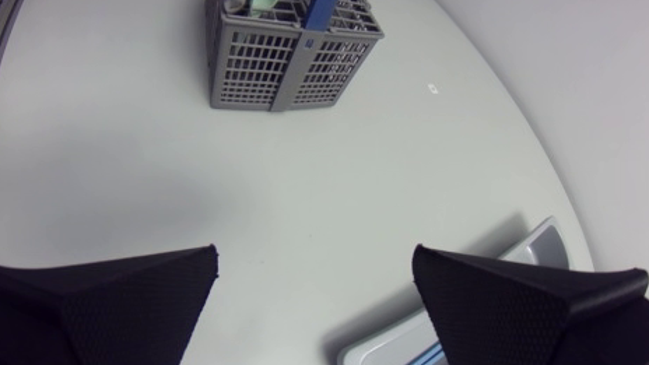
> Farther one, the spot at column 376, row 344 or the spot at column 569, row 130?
Farther: the spot at column 569, row 130
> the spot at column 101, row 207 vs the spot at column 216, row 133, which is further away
The farther one is the spot at column 216, row 133.
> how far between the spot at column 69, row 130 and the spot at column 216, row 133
15.8 cm or so.
